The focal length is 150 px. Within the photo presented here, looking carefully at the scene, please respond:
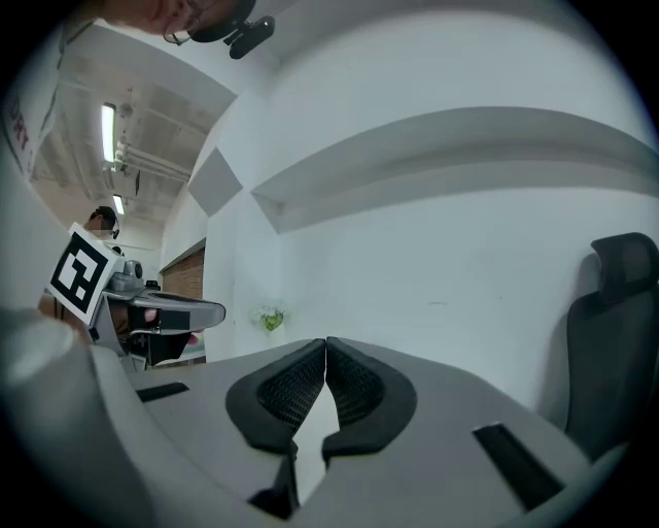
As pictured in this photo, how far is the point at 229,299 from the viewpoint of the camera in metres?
0.492

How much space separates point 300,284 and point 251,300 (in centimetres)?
19.0

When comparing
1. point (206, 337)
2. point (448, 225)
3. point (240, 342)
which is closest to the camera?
point (448, 225)

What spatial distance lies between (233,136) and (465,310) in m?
1.003

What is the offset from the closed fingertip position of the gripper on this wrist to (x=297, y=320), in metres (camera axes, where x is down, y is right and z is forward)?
(0.168, -0.116, 0.454)

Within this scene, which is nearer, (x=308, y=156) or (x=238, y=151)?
(x=308, y=156)

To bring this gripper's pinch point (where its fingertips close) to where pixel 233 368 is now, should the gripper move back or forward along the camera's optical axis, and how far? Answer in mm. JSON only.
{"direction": "back", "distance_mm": 48}

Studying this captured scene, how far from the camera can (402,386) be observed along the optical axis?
0.049 metres

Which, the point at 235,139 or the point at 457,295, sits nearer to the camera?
the point at 457,295

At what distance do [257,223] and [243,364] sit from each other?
61.4 centimetres

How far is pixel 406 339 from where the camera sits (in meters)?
0.374

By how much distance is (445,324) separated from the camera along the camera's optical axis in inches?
13.05

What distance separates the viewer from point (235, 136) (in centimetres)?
48.8

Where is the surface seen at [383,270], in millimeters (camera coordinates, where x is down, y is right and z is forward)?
(26, 155, 431)

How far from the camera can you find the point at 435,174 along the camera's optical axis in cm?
37.4

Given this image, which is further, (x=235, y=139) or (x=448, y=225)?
(x=235, y=139)

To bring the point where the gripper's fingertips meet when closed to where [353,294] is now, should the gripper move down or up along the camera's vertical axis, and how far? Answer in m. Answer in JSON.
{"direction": "down", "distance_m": 0.047}

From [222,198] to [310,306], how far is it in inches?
24.57

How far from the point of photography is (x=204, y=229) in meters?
0.941

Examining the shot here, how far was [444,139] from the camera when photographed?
0.310 metres

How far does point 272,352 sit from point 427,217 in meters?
0.466

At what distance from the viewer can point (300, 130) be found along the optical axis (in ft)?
1.469

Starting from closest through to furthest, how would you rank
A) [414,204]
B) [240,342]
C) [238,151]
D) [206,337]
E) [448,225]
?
1. [448,225]
2. [414,204]
3. [240,342]
4. [238,151]
5. [206,337]

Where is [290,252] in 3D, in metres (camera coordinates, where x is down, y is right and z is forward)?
(-0.039, -0.157, 0.618)

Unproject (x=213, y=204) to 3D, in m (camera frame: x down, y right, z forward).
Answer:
(-0.288, -0.586, 0.653)

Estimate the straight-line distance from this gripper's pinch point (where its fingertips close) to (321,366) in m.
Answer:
0.022

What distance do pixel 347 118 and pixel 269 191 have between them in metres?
0.393
